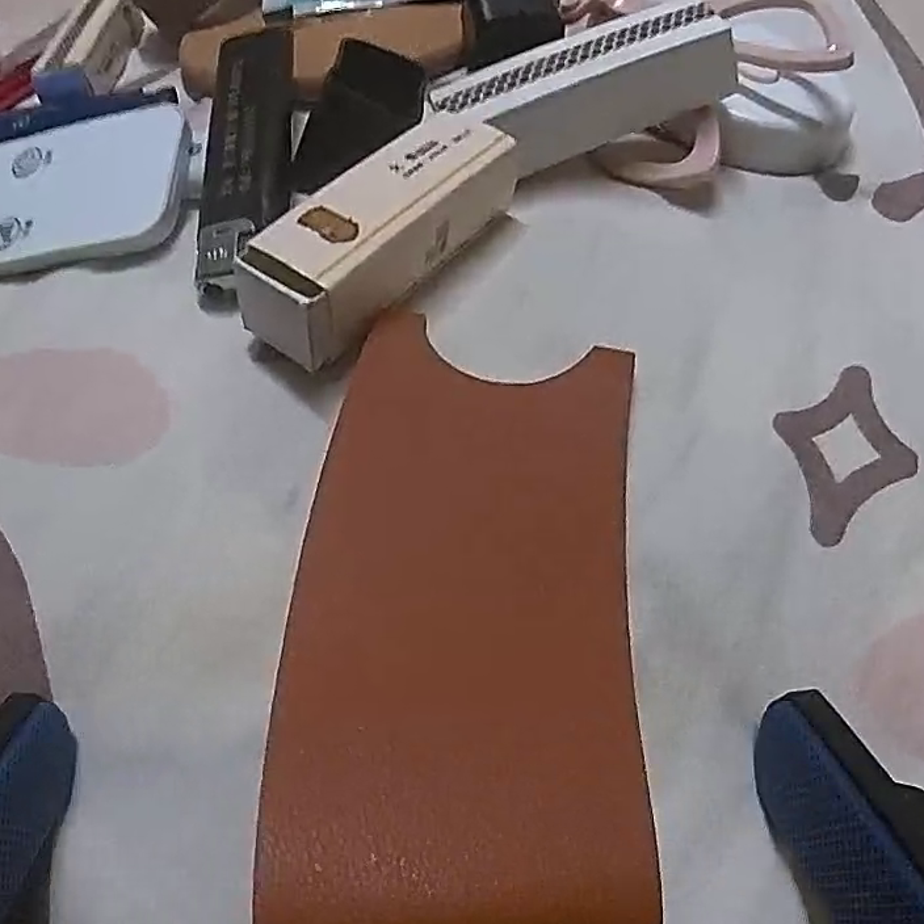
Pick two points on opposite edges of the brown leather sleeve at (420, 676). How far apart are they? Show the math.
Real size: about 4.6 cm
Edges: (275, 683), (633, 666)
Apparent size = sqrt((633 - 275)^2 + (683 - 666)^2) = 358 px
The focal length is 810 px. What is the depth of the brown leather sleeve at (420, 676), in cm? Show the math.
Depth = focal length * real size / apparent size = 810 * 4.6 / 358 = 10.4 cm
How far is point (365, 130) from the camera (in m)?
0.157
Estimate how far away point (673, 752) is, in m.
0.098
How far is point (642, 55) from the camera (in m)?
0.145
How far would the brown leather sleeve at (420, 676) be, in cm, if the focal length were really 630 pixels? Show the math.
Depth = focal length * real size / apparent size = 630 * 4.6 / 358 = 8.1 cm
